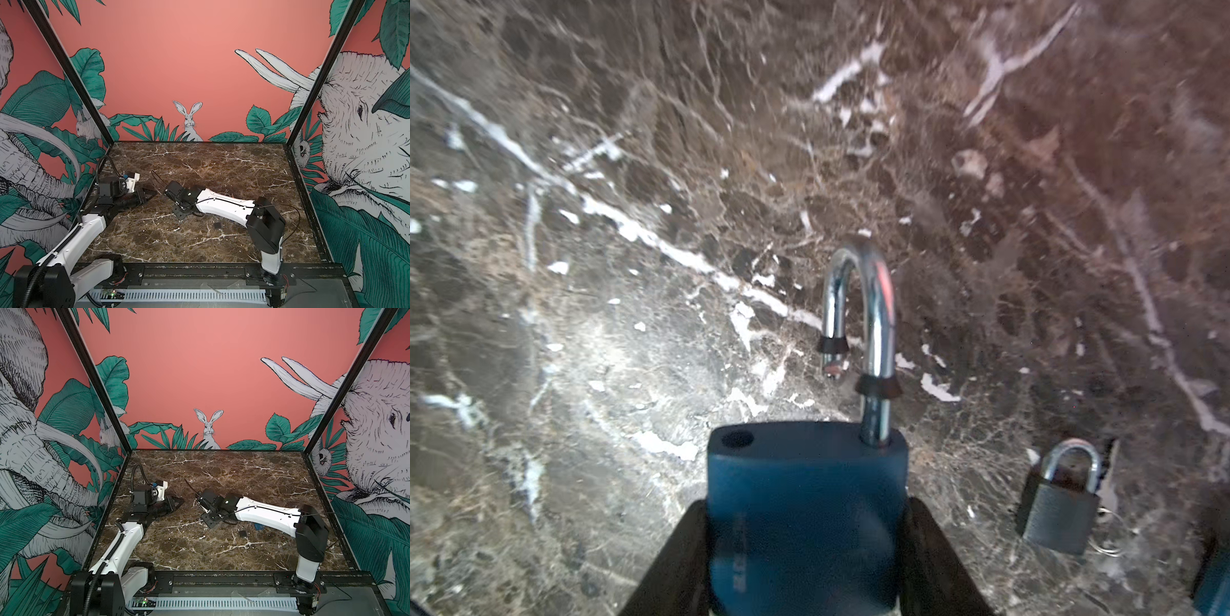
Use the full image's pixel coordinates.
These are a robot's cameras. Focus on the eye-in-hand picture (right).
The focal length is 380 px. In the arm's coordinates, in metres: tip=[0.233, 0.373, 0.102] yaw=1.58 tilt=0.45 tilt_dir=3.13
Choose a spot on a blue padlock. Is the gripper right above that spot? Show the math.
Blue padlock: at (801, 475)
Where the gripper would land: (796, 520)
Error right in the picture ≈ 0.001 m
Error up in the picture ≈ 0.018 m
Picture right, in the arm's axes = (cos(yaw), sin(yaw)) = (cos(1.58), sin(1.58)) = (-0.009, 1.000)
Picture up, in the arm's axes = (-sin(yaw), cos(yaw)) = (-1.000, -0.009)
Move = error right × picture right + error up × picture up = 0.001 × (-0.009, 1.000) + 0.018 × (-1.000, -0.009) = (-0.018, 0.001) m
Goal = tip + move = (0.233, 0.373) + (-0.018, 0.001) = (0.215, 0.374) m
Length of the move = √((-0.018)² + 0.001²) = 0.018 m
Lined up (within 0.02 m)? 0.018 < 0.02, so yes
